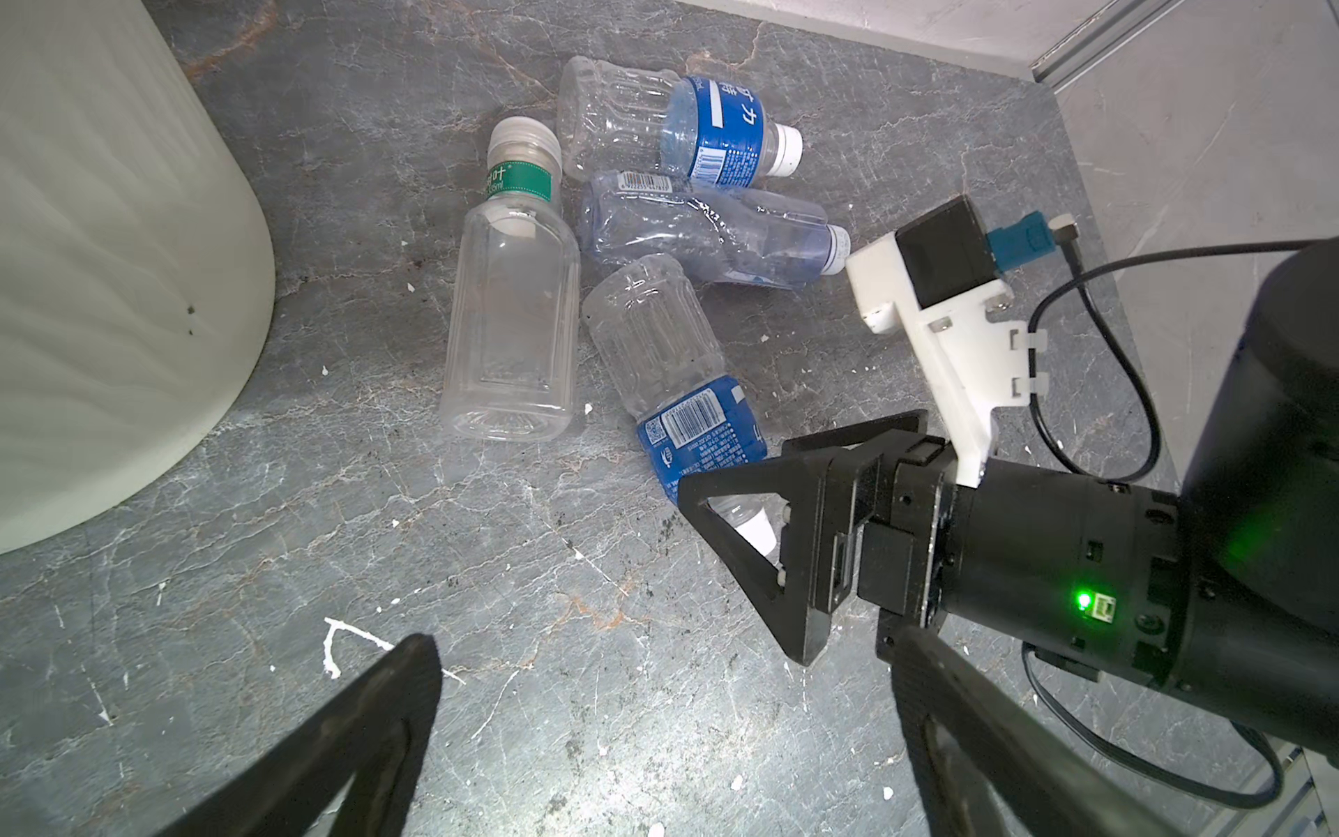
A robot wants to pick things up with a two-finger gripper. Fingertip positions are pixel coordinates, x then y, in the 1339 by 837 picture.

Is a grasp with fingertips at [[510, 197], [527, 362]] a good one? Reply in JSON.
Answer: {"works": false, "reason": "too_narrow"}

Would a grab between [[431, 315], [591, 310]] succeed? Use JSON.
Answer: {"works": true}

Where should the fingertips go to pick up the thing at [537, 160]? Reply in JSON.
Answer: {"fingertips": [[437, 259], [593, 286]]}

